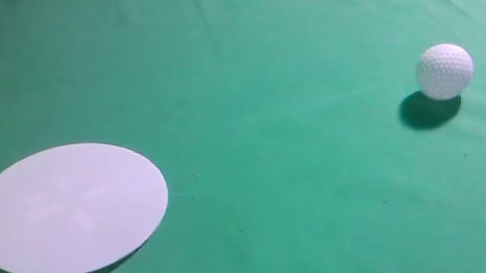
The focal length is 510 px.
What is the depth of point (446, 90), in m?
0.37
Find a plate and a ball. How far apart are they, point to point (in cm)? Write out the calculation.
Plate: at (68, 208), depth ≈ 33.1 cm
Ball: at (445, 72), depth ≈ 35.9 cm
Offset across the image ≈ 26.7 cm
Depth offset = 35.9 - 33.1 = 2.8 cm
Straight-line distance = sqrt(offset across the image^2 + depth offset^2) = sqrt(26.7^2 + 2.8^2) = 26.8 cm
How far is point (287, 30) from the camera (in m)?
0.48
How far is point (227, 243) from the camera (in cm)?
30.9
